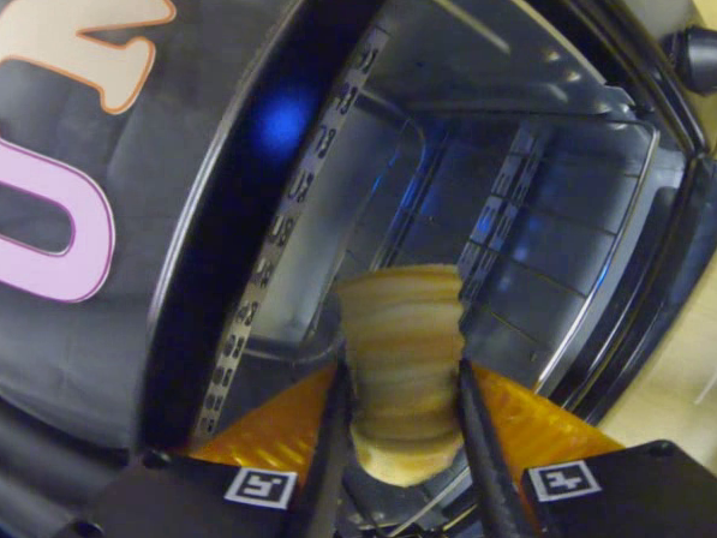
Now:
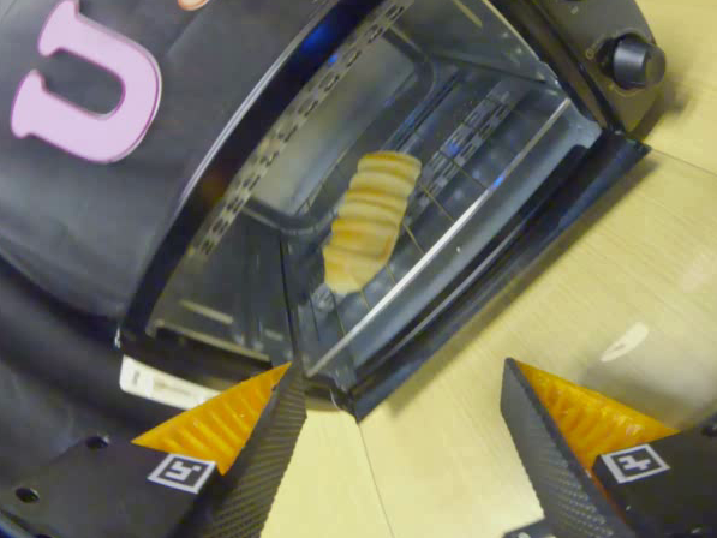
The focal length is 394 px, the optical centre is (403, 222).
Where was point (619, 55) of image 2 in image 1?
[695, 55]
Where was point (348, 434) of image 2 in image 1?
out of view
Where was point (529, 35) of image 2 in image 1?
[593, 46]
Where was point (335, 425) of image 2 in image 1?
out of view
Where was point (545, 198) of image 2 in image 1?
[653, 269]
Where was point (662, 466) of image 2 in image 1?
on the gripper
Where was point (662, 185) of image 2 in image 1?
out of view
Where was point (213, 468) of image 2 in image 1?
on the gripper
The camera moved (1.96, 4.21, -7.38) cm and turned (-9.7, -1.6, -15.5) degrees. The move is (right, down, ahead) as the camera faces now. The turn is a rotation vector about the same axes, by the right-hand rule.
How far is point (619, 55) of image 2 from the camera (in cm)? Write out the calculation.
In image 1: (695, 55)
Lens distortion: too large to triangulate
Estimated depth: about 16.6 cm
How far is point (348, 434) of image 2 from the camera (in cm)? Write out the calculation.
In image 1: out of view, so can't triangulate
Estimated depth: about 26.2 cm
